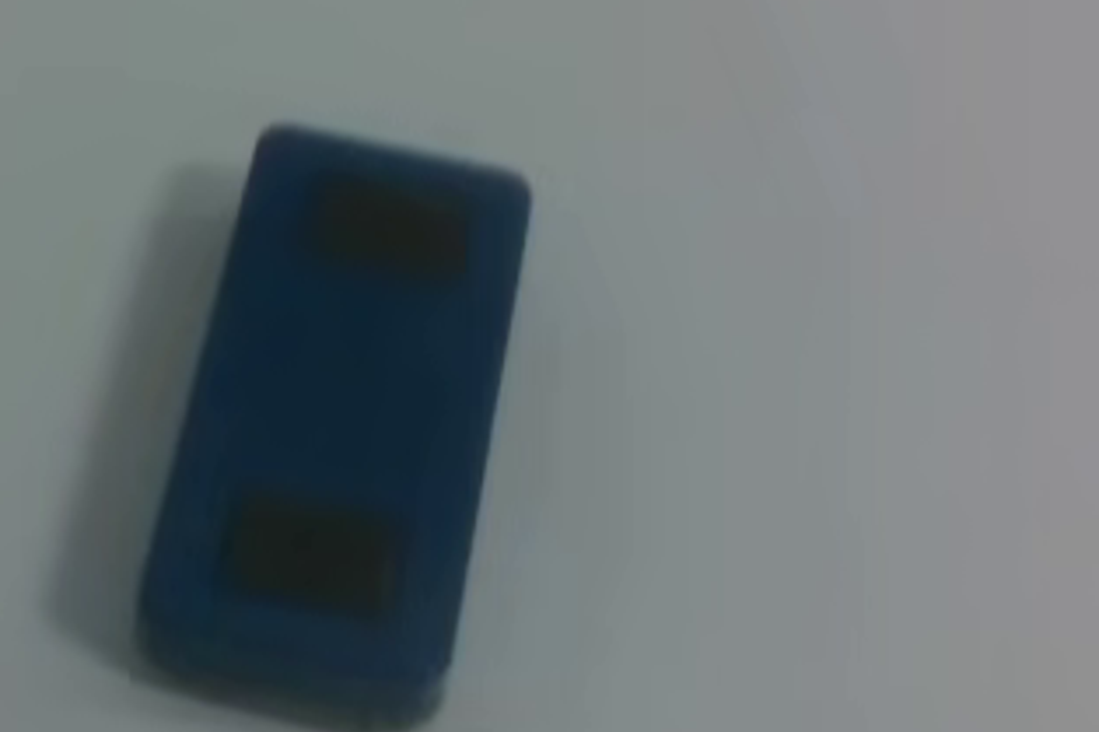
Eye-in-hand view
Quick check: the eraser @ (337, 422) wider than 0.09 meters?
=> No.
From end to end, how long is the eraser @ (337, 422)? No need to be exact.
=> 0.11 meters.
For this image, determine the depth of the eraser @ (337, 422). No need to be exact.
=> 0.38 meters.
